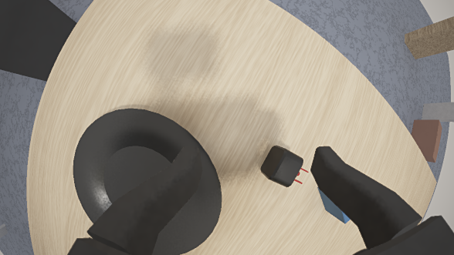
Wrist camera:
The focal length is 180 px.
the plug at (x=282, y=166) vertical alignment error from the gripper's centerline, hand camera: 4 cm down.
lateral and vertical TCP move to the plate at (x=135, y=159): 11 cm left, 4 cm down.
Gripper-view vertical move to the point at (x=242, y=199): Down.
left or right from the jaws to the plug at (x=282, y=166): Right.
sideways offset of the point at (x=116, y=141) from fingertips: 13 cm left.
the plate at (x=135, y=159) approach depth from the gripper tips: 4 cm.
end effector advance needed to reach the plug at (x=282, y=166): 4 cm.
